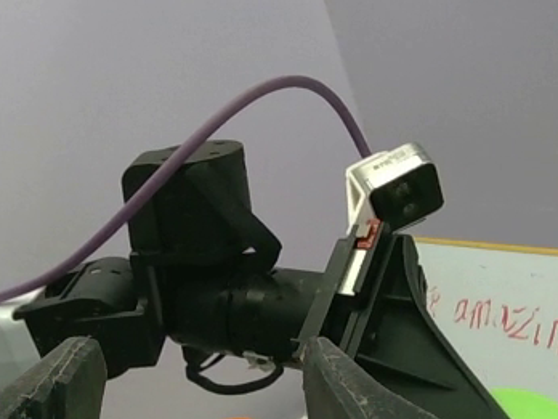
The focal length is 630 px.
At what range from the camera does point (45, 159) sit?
76.7 cm

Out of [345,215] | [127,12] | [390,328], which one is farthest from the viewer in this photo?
[345,215]

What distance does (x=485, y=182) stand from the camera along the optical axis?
885 millimetres

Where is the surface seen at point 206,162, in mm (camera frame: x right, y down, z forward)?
(-39, -24, 337)

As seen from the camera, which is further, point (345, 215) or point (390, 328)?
point (345, 215)

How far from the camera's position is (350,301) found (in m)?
0.319

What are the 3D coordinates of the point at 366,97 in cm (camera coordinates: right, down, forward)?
(13.2, -17.0, 100.1)

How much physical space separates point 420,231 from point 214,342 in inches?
28.35

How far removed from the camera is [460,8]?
31.51 inches

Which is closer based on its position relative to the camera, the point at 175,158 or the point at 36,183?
the point at 175,158

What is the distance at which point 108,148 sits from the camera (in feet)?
2.657

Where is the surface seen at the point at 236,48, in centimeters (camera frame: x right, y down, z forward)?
(-6.1, -22.3, 90.5)

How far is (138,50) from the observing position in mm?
826

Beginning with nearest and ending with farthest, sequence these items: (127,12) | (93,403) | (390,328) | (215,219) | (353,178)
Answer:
1. (93,403)
2. (390,328)
3. (215,219)
4. (353,178)
5. (127,12)

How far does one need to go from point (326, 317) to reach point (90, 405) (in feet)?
0.639

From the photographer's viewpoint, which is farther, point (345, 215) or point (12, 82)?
point (345, 215)

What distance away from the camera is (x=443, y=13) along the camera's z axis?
0.825m

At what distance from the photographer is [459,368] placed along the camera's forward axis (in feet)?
0.973

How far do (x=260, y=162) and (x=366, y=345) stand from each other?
648 millimetres

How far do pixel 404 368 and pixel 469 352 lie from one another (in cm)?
46.9

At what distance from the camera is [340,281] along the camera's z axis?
32.3 cm

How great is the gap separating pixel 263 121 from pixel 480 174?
12.22 inches

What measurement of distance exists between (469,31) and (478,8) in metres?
0.031
